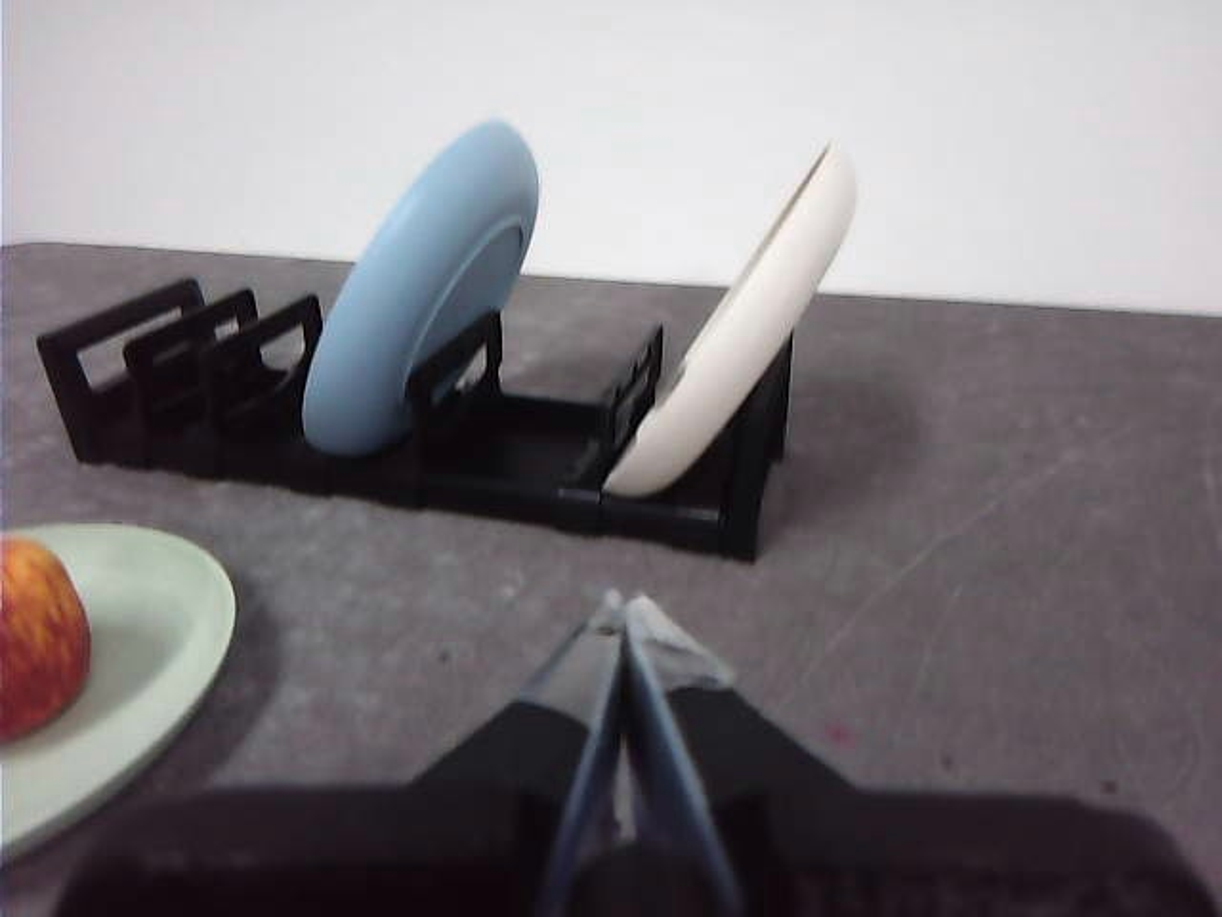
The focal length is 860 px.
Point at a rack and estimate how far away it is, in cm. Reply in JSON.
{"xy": [480, 447], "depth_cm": 50.9}
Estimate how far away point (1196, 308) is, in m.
0.704
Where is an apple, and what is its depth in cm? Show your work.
Position in the image: (37, 640)
Edge pixels: (45, 549), (45, 725)
Apparent size = 725 - 549 = 176 px
Actual size: about 6.4 cm
Depth = focal length * actual size / apparent size = 860 * 6.4 / 176 = 31.3 cm
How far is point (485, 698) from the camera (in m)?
0.340
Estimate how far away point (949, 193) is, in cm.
70.7
